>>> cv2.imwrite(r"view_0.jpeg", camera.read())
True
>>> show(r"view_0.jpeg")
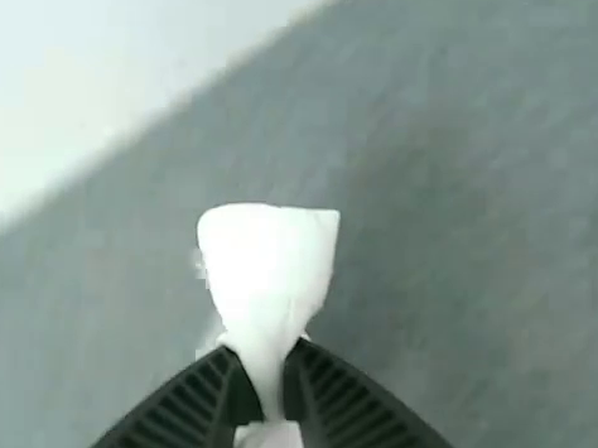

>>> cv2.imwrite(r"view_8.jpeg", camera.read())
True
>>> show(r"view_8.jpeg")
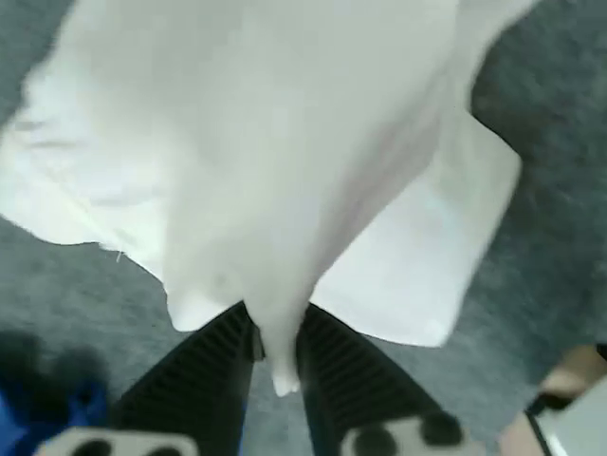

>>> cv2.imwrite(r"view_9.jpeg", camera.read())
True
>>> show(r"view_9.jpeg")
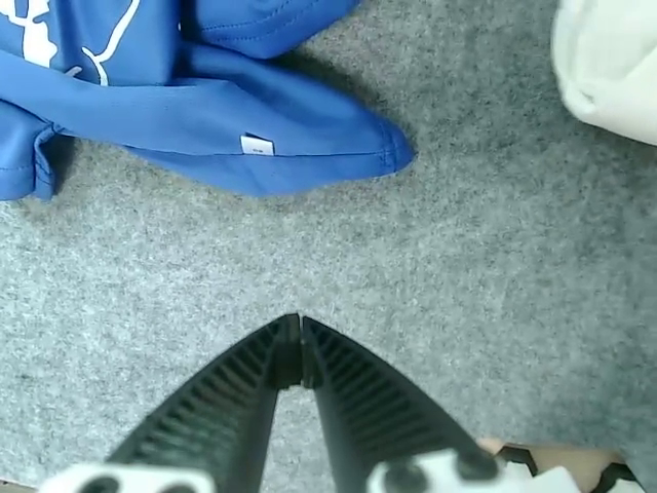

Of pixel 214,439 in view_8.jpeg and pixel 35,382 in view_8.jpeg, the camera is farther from pixel 35,382 in view_8.jpeg.
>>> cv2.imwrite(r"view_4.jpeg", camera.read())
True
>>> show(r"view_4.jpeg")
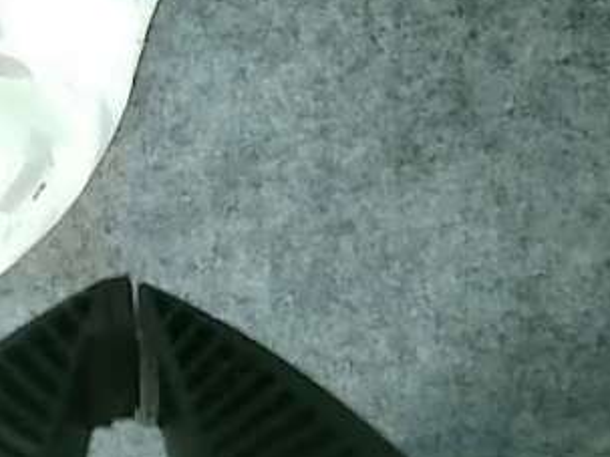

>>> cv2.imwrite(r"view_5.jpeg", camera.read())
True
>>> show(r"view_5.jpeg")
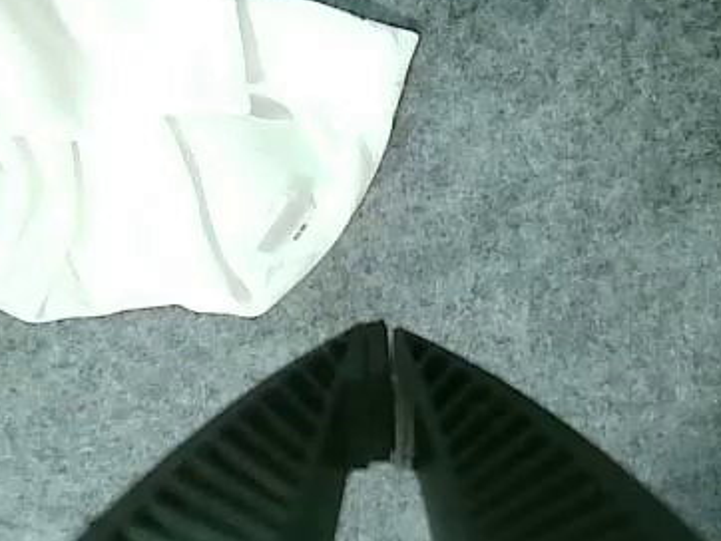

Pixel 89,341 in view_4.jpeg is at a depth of 12 cm.
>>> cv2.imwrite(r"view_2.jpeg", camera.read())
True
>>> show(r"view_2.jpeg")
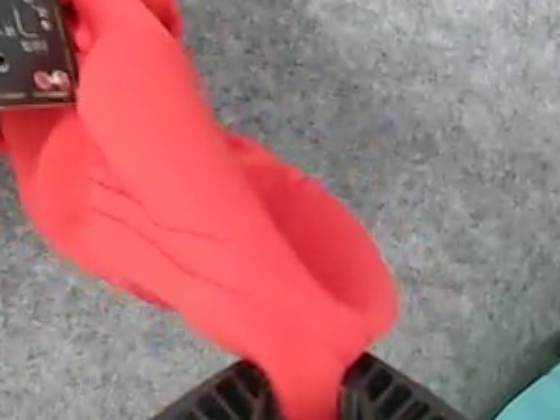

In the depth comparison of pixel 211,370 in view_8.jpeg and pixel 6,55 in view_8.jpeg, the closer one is pixel 211,370 in view_8.jpeg.
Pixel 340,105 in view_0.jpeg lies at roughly 42 cm from the camera.
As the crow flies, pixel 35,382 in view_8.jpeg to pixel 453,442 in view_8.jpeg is 25 cm.
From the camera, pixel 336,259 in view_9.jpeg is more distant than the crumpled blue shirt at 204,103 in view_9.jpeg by 6 cm.
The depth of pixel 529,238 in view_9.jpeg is 23 cm.
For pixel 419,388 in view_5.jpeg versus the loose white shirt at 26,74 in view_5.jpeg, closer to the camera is pixel 419,388 in view_5.jpeg.
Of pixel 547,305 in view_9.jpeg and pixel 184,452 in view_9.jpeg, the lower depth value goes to pixel 184,452 in view_9.jpeg.
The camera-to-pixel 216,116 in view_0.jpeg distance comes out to 44 cm.
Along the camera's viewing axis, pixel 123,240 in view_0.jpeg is 42 cm out.
